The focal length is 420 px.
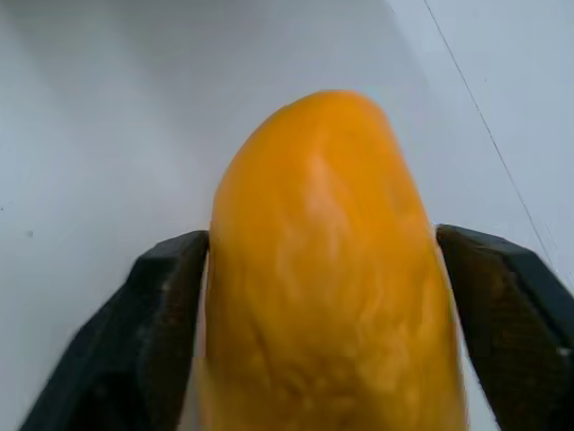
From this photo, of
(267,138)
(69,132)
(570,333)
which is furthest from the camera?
(69,132)

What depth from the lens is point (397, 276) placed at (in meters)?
0.07

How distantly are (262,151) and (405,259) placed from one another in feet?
0.11

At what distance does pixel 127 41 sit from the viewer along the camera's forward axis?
134 millimetres

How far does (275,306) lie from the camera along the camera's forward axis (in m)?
0.07

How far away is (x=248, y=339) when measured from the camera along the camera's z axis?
0.231 ft

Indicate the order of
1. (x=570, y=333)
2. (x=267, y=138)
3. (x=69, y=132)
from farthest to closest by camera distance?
(x=69, y=132) → (x=267, y=138) → (x=570, y=333)

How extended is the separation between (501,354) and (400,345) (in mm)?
19

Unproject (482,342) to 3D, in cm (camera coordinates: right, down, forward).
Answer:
(3.6, 2.4, 7.8)

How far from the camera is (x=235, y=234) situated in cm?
7.7

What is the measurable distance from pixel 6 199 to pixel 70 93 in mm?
37

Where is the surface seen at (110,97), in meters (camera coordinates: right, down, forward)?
(-0.055, -0.037, 0.127)

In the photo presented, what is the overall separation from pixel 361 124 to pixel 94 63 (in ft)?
0.30

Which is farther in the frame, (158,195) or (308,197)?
(158,195)

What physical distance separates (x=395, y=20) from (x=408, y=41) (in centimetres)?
1.2

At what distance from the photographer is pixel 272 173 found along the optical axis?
0.08 metres

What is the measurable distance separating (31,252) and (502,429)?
4.38 inches

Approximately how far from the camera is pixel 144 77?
133 mm

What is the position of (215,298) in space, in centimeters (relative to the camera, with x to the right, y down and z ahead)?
(-1.4, 1.6, 8.0)

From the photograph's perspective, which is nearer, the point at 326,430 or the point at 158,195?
the point at 326,430

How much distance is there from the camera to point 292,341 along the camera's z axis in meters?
0.07

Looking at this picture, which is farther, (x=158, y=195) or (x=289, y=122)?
(x=158, y=195)

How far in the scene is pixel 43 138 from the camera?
11.6 cm
